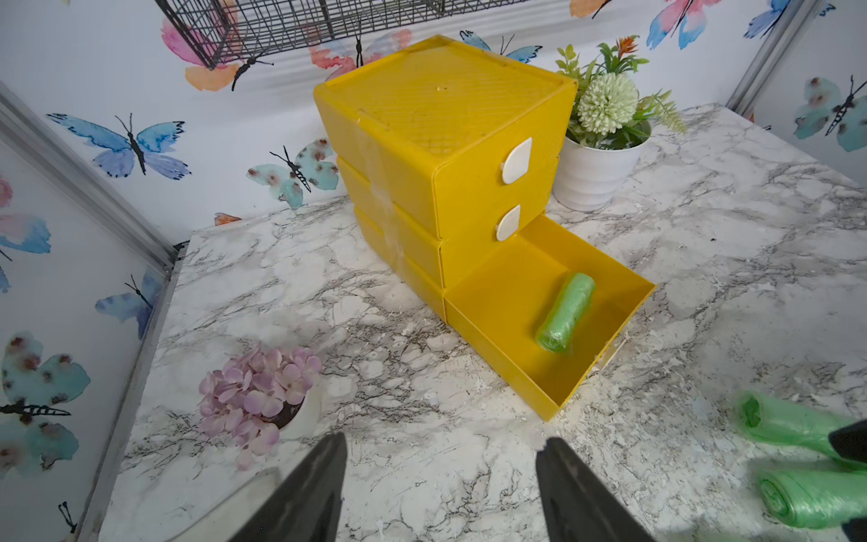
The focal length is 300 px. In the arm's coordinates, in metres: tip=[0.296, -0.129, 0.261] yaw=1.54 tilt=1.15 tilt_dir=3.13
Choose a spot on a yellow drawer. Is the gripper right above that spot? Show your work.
Yellow drawer: at (445, 123)
Going straight down, the gripper lands at: (453, 510)
Error right in the image ≈ 0.007 m, after correcting for the viewing angle (in raw pixels, the point is left of the landing spot)
Error up in the image ≈ 0.237 m
Image right, in the arm's axes = (cos(yaw), sin(yaw)) = (cos(1.54), sin(1.54)) = (0.031, 1.000)
Image up, in the arm's axes = (-sin(yaw), cos(yaw)) = (-1.000, 0.031)
Move = error right × image right + error up × image up = 0.007 × (0.031, 1.000) + 0.237 × (-1.000, 0.031) = (-0.237, 0.014) m
New position = tip + move = (0.296, -0.129) + (-0.237, 0.014) = (0.059, -0.115) m
Distance to move = √((-0.237)² + 0.014²) = 0.237 m
Lined up (within 0.02 m)? 0.237 ≥ 0.02, so no
